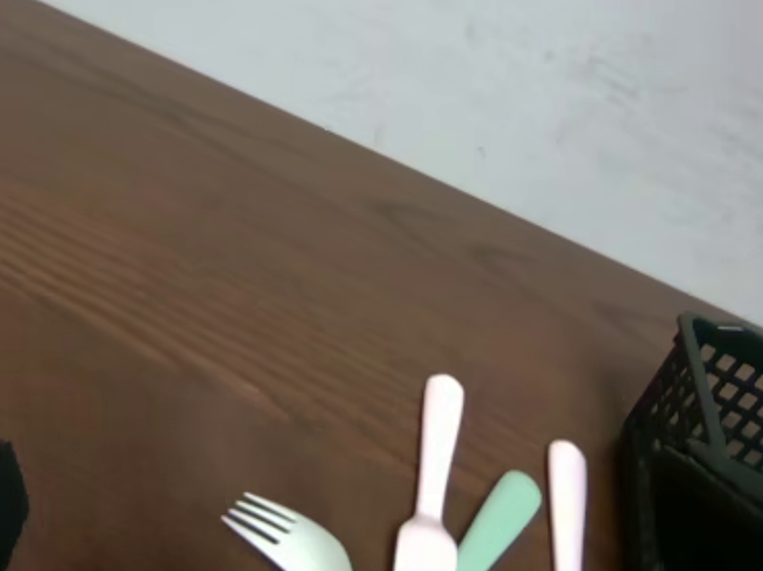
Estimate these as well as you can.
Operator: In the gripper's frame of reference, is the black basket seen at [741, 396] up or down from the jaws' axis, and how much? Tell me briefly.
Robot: You'd move 17.5cm down.
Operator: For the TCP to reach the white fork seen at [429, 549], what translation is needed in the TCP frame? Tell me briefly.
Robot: Shift 4.5cm to the right, 18.5cm down and 13.8cm forward.
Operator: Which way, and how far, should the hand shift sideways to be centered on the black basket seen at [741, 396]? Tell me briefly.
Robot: 23.4cm to the right, more or less.
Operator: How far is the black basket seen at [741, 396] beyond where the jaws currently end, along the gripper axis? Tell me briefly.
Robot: It's 23.1cm.
